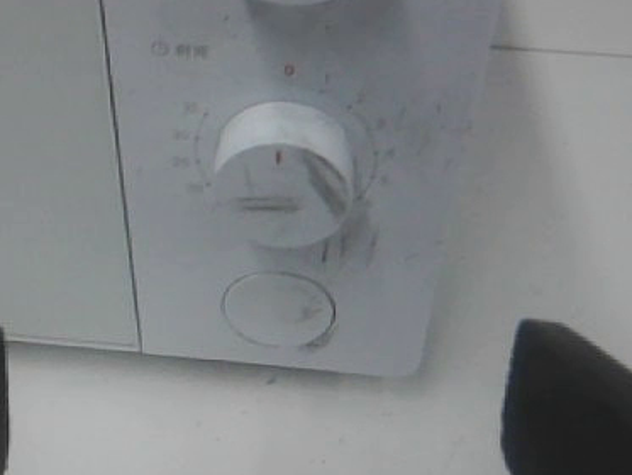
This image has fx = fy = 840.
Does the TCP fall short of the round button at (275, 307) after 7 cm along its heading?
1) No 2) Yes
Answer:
2) Yes
